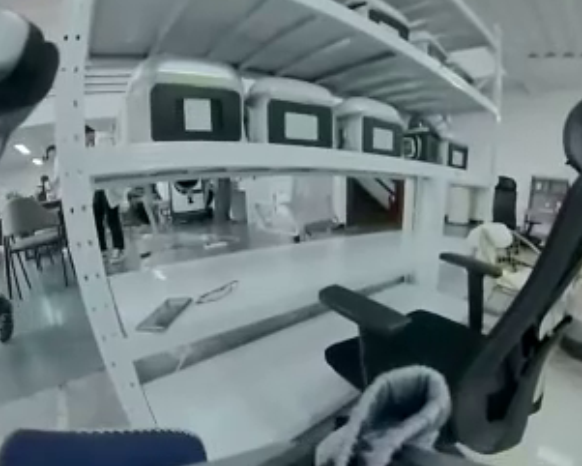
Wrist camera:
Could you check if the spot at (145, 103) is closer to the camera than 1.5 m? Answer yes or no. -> yes
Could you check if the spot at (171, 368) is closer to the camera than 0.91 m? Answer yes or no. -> no
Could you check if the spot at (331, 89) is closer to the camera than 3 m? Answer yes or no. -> yes
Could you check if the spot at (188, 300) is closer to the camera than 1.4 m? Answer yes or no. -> yes
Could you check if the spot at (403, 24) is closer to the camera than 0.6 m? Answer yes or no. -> no
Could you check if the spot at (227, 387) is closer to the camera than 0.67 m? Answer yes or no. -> no
